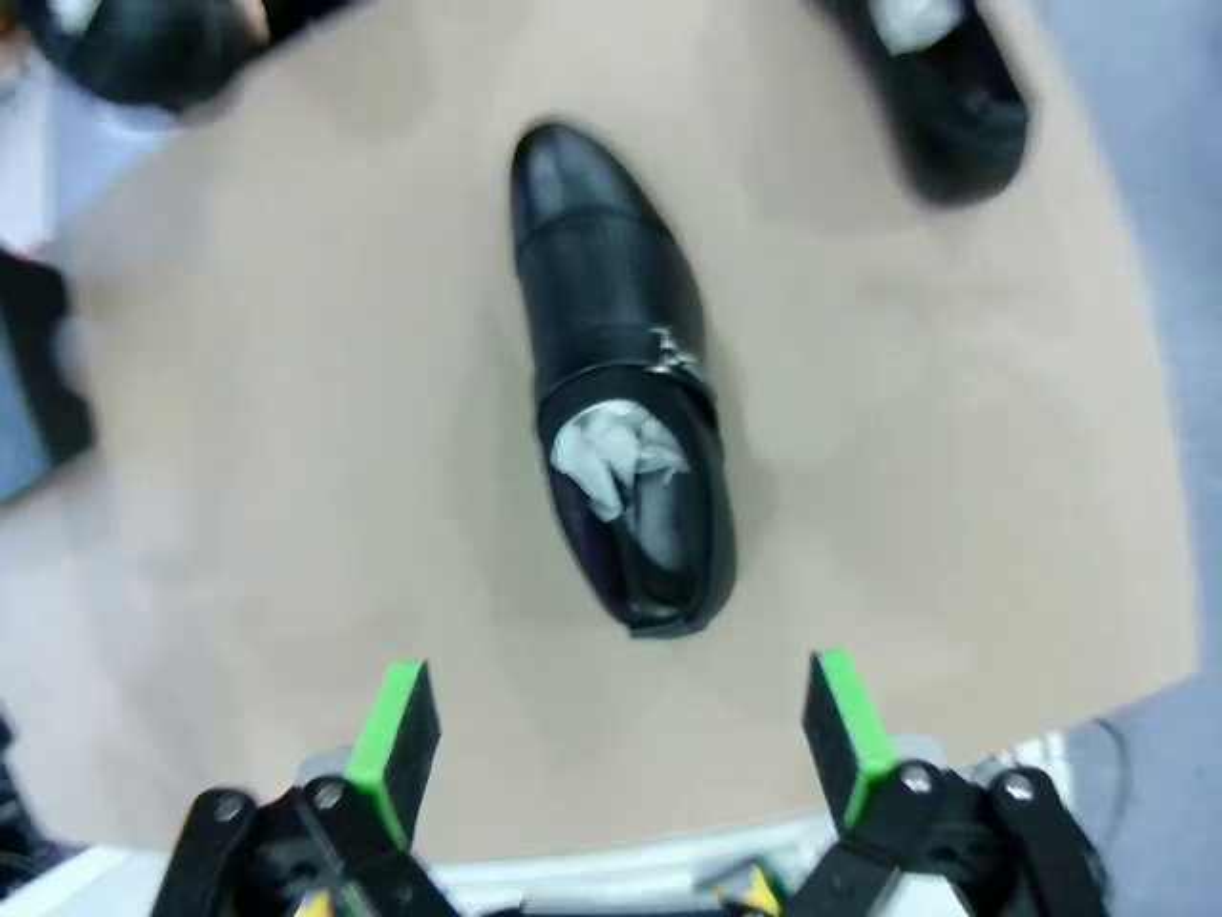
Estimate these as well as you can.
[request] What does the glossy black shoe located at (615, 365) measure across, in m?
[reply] 0.075 m.
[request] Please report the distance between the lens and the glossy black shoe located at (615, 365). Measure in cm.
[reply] 28.8 cm.
